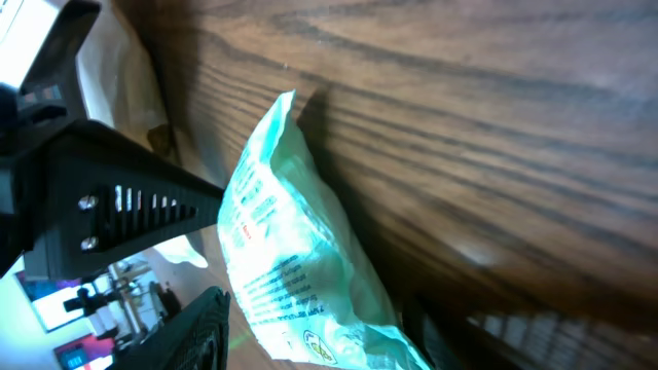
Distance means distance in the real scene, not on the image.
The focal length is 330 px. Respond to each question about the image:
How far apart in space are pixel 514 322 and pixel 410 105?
5.4 centimetres

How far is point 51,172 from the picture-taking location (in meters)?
0.133

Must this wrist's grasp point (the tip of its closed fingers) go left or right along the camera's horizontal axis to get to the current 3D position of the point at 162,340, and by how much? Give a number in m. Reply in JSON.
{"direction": "left", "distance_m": 0.031}

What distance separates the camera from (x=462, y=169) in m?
0.073

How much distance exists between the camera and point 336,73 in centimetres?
9.3

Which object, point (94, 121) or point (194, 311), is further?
point (94, 121)

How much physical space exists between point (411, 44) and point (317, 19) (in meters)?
0.033

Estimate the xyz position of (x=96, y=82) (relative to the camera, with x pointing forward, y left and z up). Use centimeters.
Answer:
(19.9, 13.9, 6.1)

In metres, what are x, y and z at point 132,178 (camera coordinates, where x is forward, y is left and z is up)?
(0.151, 0.089, 0.002)

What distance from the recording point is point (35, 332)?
291.5cm

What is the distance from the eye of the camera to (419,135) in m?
0.078

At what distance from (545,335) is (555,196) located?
0.102ft

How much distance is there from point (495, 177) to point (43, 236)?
174mm

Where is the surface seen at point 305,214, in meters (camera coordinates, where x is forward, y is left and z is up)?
(0.092, 0.006, -0.008)

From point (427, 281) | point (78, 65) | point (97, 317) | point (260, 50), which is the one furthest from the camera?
point (97, 317)

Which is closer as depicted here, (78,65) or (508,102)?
(508,102)

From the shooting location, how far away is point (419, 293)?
9.4 centimetres

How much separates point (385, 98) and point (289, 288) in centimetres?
6.0

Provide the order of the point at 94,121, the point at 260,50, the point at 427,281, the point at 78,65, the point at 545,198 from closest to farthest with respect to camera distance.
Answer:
the point at 545,198 → the point at 427,281 → the point at 260,50 → the point at 94,121 → the point at 78,65

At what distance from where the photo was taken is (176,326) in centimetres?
7.0

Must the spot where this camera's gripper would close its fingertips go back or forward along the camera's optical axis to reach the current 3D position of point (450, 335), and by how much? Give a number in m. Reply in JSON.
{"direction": "back", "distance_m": 0.028}

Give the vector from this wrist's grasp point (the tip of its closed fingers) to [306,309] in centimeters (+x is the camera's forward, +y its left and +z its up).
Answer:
(0.1, 0.5, -0.2)

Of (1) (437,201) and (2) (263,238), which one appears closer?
(1) (437,201)

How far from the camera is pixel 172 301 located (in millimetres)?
492

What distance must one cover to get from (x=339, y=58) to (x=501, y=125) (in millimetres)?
46

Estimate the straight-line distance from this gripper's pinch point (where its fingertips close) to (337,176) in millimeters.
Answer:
39

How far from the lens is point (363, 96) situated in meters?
0.088
